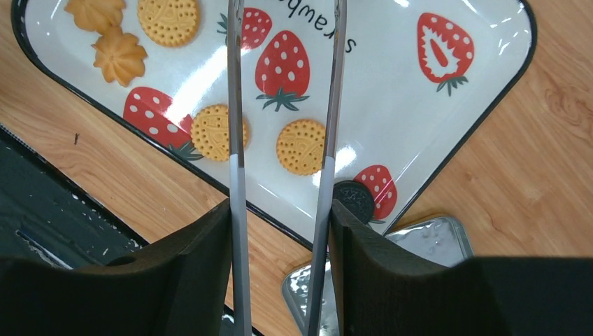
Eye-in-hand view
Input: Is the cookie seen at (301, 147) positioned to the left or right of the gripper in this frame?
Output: Right.
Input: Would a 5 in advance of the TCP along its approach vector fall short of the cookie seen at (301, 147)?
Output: No.
